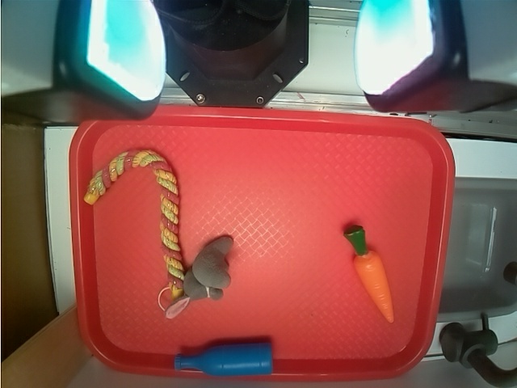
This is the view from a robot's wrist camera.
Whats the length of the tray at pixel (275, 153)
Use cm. 42.2 centimeters
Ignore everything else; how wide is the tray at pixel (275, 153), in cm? 26.4 centimeters
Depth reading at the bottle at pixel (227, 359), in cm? 29.4 centimeters
